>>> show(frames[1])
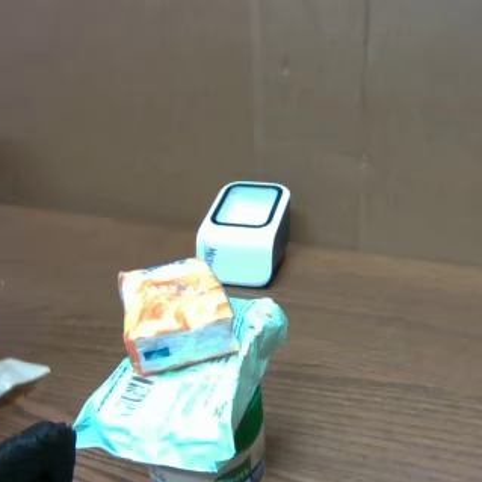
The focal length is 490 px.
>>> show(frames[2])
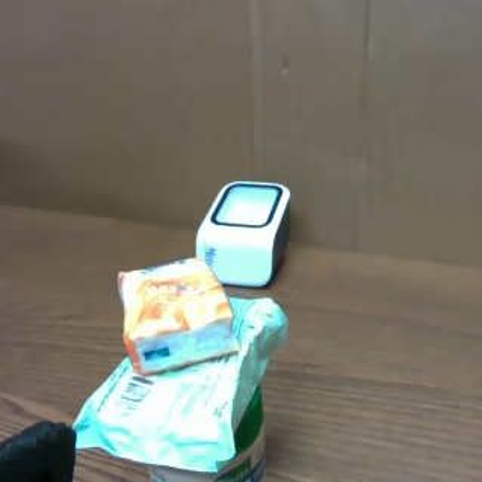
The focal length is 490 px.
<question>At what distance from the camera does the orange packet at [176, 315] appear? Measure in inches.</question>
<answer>9.6 inches</answer>
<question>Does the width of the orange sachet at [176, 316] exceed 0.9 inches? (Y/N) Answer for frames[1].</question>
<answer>Y</answer>
